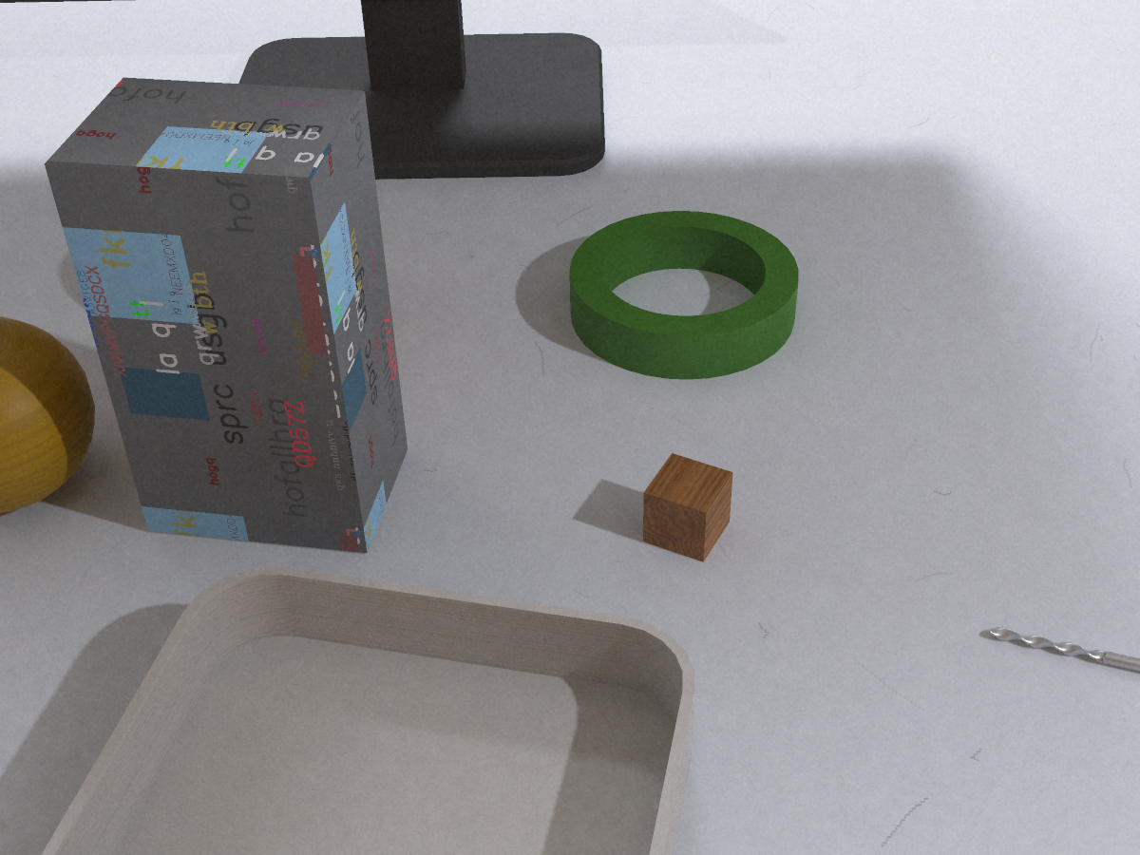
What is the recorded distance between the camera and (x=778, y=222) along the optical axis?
0.74 metres

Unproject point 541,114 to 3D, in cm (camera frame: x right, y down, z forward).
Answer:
(-1.6, -18.0, 81.9)

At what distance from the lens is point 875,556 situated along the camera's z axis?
0.55 meters

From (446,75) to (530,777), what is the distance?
49.6 centimetres

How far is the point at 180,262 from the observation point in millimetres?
480

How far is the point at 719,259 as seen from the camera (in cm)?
69.8

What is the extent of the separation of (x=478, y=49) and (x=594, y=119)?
0.12 metres

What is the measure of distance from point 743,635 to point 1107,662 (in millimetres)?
127

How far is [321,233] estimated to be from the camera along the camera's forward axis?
467mm

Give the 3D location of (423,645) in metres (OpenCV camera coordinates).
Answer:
(-0.052, 0.077, 0.506)

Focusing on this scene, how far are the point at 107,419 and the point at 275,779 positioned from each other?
222 mm

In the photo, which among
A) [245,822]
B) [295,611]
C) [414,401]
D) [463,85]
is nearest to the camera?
[245,822]

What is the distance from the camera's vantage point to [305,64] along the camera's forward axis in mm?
877

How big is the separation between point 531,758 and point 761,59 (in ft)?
1.82

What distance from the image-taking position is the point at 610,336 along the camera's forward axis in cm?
63.9

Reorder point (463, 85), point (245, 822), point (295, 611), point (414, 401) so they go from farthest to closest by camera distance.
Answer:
point (463, 85)
point (414, 401)
point (295, 611)
point (245, 822)

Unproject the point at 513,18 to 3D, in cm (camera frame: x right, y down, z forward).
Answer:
(-3.8, -27.2, 94.9)

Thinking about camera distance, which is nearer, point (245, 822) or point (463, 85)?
point (245, 822)

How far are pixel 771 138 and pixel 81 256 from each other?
44.4cm

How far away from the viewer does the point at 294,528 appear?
1.813 feet

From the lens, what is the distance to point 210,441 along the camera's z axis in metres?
0.53

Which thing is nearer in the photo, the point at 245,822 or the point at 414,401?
the point at 245,822

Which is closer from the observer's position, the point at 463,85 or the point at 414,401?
the point at 414,401
